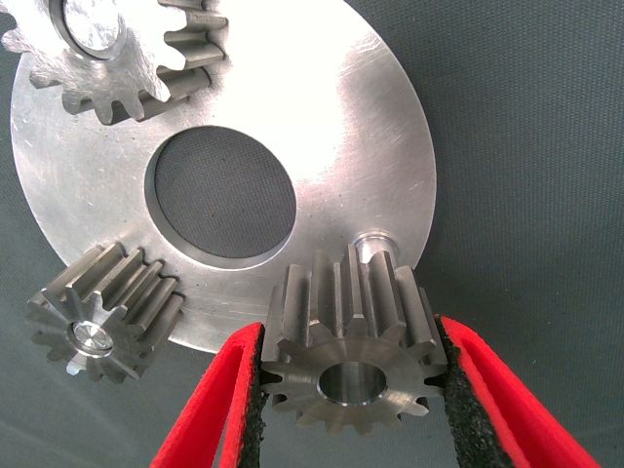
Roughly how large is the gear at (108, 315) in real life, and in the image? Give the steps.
Real size ≈ 3.9 cm
Opposite edges: (67, 268), (150, 362)
Apparent size = √((150 - 67)² + (362 - 268)²) = 125 px
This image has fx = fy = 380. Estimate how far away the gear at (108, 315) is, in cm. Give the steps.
Distance = focal length × real size / apparent size = 380 × 3.9 / 125 = 11.9 cm
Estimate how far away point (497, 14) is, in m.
0.096
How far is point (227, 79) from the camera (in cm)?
10.1
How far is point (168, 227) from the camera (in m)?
0.130
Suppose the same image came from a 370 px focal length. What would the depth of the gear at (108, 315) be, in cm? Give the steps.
Distance = focal length × real size / apparent size = 370 × 3.9 / 125 = 11.5 cm
